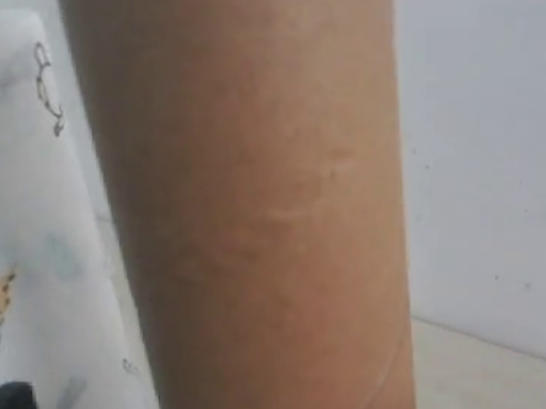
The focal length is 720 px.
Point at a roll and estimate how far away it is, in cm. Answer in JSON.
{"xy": [232, 47], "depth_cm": 9.2}
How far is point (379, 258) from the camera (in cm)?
11.4
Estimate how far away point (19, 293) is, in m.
0.21
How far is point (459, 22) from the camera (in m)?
0.39
